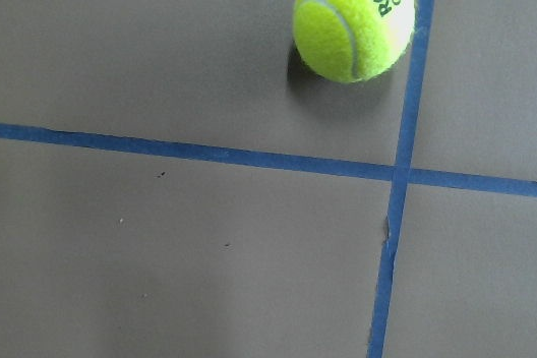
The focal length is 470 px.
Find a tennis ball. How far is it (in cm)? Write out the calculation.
Position in the image: (353, 36)
Edge pixels: (294, 41), (411, 41)
Size in the image = 411 - 294 = 117 px
True size ~ 6.6 cm
Distance = focal length * true size / size in the image = 470 * 6.6 / 117 = 26.5 cm
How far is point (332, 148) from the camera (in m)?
0.313
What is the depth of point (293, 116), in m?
0.312
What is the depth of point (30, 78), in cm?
31.7
